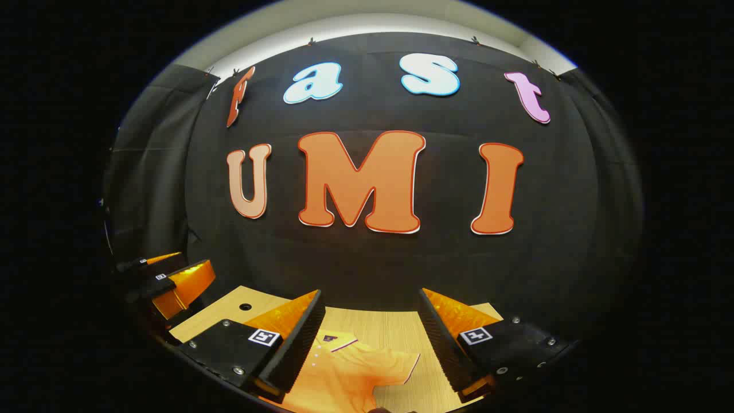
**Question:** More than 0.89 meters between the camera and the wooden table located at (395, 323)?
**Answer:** No.

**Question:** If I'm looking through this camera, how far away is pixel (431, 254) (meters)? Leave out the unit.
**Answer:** 0.499

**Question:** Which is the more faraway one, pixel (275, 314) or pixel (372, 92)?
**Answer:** pixel (372, 92)

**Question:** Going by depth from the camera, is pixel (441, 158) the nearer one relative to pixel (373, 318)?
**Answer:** Yes.

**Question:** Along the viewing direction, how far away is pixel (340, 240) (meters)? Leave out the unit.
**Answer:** 0.528

